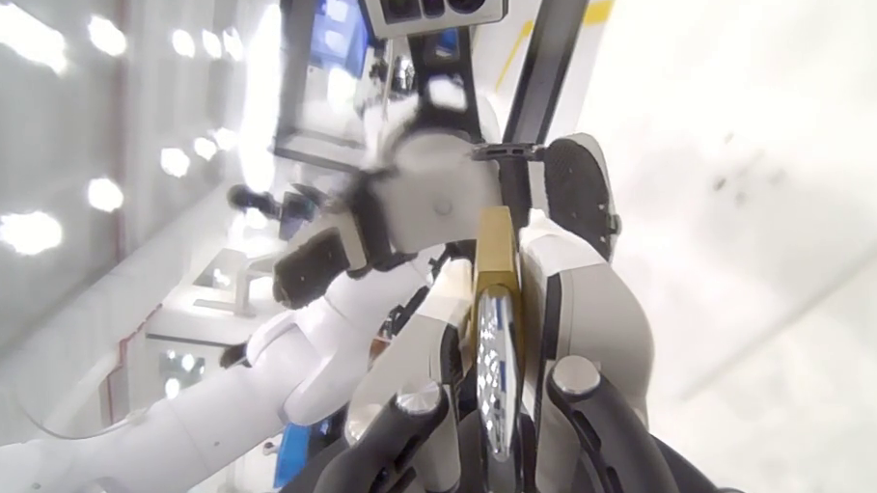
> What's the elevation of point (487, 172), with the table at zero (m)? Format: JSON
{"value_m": 0.179}
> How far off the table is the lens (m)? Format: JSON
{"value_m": 0.233}
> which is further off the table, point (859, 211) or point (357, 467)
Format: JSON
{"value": "point (357, 467)"}
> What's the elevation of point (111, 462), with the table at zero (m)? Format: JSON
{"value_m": 0.398}
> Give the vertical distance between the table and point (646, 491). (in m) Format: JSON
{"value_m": 0.186}
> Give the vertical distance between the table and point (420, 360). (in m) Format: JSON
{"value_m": 0.216}
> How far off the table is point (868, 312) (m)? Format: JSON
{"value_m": 0.000}
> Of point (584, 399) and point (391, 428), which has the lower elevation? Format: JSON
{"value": "point (584, 399)"}
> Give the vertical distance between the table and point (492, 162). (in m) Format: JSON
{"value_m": 0.177}
